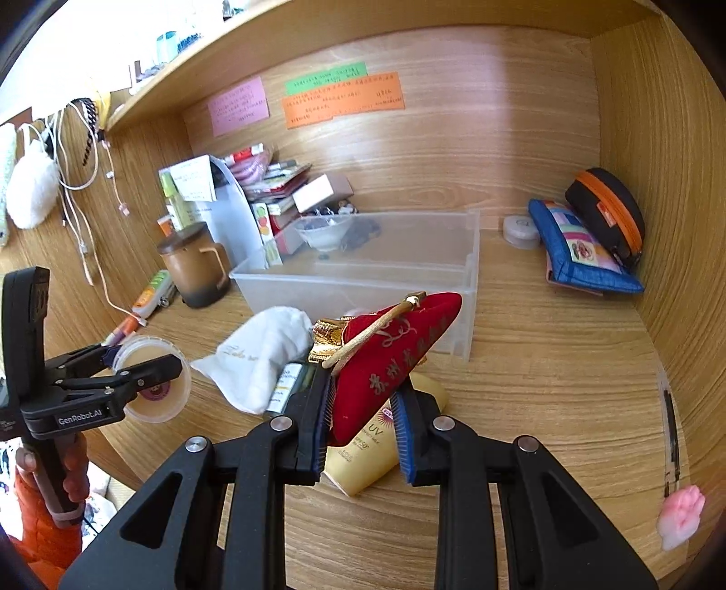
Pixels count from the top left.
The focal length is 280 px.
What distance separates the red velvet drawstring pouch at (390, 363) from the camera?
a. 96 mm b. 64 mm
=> a.
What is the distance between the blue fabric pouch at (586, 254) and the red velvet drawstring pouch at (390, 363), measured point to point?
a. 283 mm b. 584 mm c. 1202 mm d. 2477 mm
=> a.
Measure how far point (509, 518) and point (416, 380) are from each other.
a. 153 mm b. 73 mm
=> a.
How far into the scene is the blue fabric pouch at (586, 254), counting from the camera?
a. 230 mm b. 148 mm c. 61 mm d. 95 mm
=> a.
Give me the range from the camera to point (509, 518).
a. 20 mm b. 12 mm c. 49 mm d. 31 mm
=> c.
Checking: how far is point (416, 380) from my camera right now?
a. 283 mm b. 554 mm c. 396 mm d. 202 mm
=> d.
